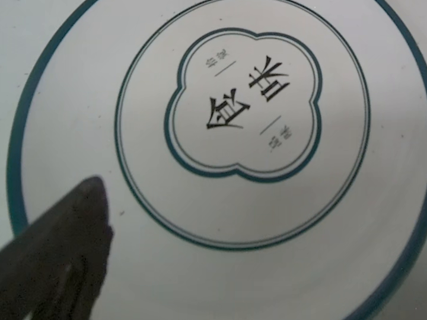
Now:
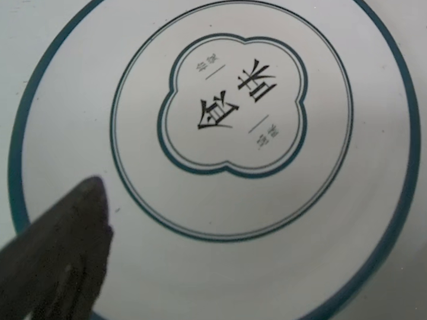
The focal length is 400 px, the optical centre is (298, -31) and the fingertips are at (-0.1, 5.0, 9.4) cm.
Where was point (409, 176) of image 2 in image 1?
out of view
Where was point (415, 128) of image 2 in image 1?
out of view
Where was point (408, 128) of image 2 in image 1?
out of view
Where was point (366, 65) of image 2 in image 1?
[384, 65]
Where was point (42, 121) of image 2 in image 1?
[43, 116]
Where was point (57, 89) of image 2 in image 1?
[60, 83]
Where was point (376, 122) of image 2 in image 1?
[395, 126]
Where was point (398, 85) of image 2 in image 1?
[418, 87]
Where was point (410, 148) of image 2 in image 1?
out of view
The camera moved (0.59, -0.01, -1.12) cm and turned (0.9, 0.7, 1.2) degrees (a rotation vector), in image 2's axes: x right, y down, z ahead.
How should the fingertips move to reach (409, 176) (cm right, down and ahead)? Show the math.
Same point in image 1: out of view, so can't triangulate
Depth by eye ≈ 17.1 cm
Right of the camera ≈ 4.7 cm
Down from the camera ≈ 8.3 cm
From the fingertips = (right, down, depth) - fingertips = (4.7, 8.3, 17.1) - (-0.1, 5.0, 9.4) = (4.8, 3.3, 7.7) cm
Would the fingertips close on that exact spot? no
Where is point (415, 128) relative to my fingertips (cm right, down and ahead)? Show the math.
Same point in image 1: out of view, so can't triangulate
Depth by eye ≈ 18.5 cm
Right of the camera ≈ 5.4 cm
Down from the camera ≈ 6.9 cm
From the fingertips = (right, down, depth) - fingertips = (5.4, 6.9, 18.5) - (-0.1, 5.0, 9.4) = (5.5, 1.9, 9.1) cm
Would the fingertips close on that exact spot? no
